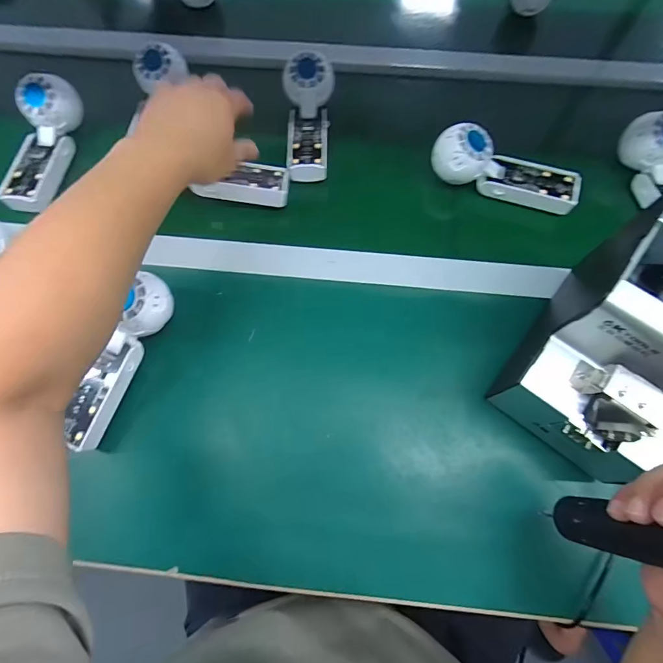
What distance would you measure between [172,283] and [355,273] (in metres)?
0.194

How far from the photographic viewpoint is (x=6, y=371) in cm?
22.2

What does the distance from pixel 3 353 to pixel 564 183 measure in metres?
0.546

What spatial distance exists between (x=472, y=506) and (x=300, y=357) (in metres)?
0.236

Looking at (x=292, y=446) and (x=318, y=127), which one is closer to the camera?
(x=292, y=446)

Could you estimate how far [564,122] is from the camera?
89.0 centimetres

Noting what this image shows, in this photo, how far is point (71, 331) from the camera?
0.852 feet

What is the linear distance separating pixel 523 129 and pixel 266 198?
869 millimetres

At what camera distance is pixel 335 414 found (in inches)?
17.25

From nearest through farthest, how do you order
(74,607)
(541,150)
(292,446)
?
(74,607)
(292,446)
(541,150)

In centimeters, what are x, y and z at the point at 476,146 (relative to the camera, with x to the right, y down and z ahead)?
(16.2, -20.7, 42.6)

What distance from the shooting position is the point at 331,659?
0.306 m

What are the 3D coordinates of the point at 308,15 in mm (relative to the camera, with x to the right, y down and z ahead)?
(-54, -735, 889)

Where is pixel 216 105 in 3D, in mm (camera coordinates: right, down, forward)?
(-97, -190, 322)

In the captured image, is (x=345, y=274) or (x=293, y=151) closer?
(x=345, y=274)

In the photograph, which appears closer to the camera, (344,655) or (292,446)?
(344,655)

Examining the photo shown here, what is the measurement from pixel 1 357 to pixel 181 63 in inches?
17.93

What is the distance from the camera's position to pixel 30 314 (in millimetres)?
236

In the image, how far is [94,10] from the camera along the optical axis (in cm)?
92.9

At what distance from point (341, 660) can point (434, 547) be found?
0.127m

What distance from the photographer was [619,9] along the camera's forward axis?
2.298 feet

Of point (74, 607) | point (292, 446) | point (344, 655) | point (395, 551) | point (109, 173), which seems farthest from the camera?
point (292, 446)

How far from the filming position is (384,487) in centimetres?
40.8
